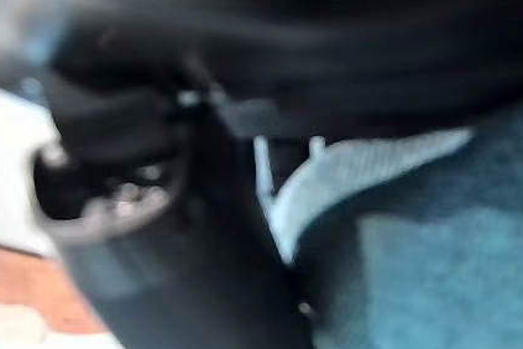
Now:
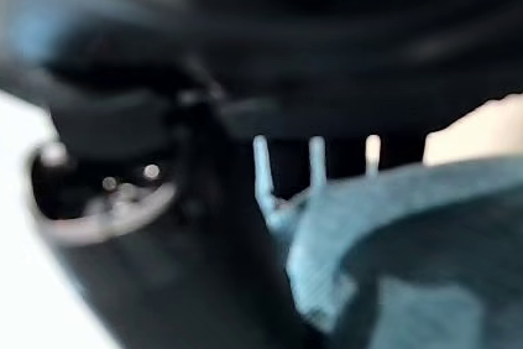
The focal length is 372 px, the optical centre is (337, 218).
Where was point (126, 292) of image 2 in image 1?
on the gripper
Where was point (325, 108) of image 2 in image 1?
on the gripper
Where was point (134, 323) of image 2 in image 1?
on the gripper
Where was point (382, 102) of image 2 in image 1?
on the gripper
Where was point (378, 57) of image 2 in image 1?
on the gripper
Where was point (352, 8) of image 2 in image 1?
on the gripper
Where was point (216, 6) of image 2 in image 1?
on the gripper
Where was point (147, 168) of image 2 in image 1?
moved
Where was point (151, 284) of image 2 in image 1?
on the gripper
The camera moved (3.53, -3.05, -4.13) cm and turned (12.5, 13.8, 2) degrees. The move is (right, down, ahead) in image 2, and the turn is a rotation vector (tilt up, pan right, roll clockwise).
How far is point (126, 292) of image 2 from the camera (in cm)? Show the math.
Match in image 1: it moves with the camera, so can't triangulate
Depth by eye: about 6.1 cm
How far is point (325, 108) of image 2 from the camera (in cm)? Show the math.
Match in image 1: it moves with the camera, so can't triangulate
Depth by eye: about 5.9 cm
